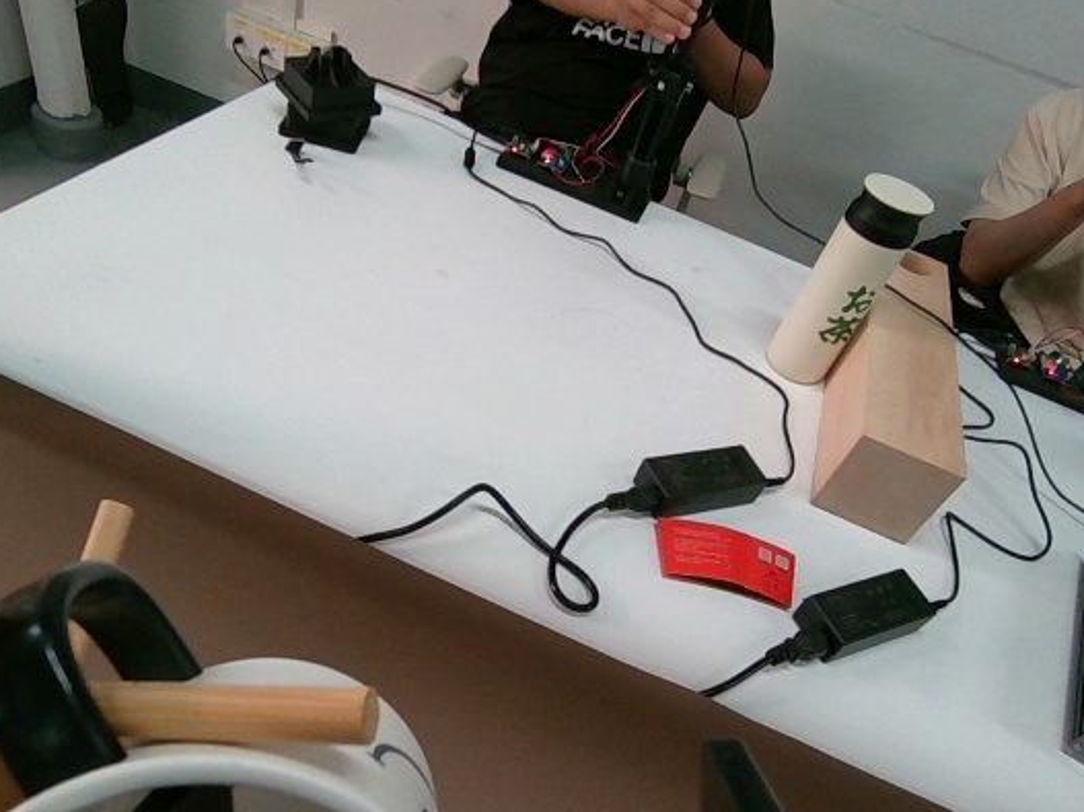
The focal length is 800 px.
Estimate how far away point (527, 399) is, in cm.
72.4
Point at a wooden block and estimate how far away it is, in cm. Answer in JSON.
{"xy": [891, 451], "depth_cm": 66.0}
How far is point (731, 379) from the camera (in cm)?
82.4
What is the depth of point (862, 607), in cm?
61.3
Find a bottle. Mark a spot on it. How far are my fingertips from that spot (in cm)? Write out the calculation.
Where the fingertips would meet: pixel (471, 760), depth ~ 16.4 cm
Bottle: pixel (873, 235), depth ~ 73.8 cm
Ahead = object depth - fingertip depth = 73.8 - 16.4 = 57.4 cm
Right of the fingertips ~ 33.8 cm
Down from the fingertips ~ -27.1 cm
Straight-line distance = sqrt(ahead**2 + right**2 + down**2) = sqrt(57.4**2 + 33.8**2 + (-27.1)**2) = 71.9 cm
